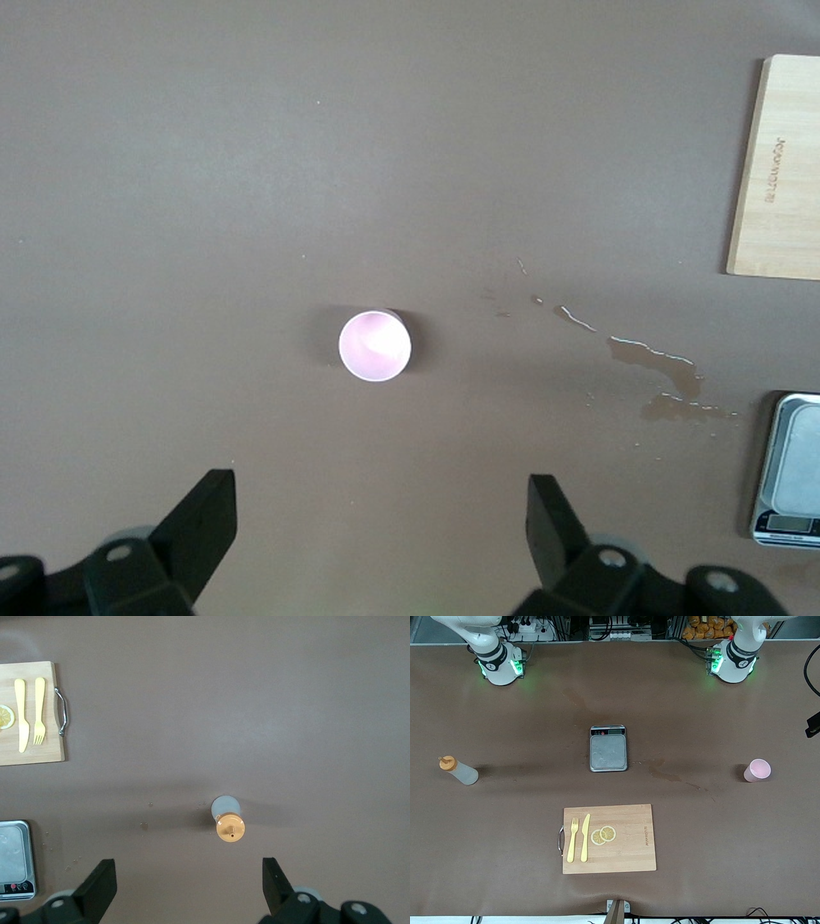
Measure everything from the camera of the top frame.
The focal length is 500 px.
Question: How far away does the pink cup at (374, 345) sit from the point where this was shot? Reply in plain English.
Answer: Along the camera's viewing axis, the pink cup at (374, 345) is 0.591m out.

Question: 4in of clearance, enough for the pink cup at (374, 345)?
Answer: Yes.

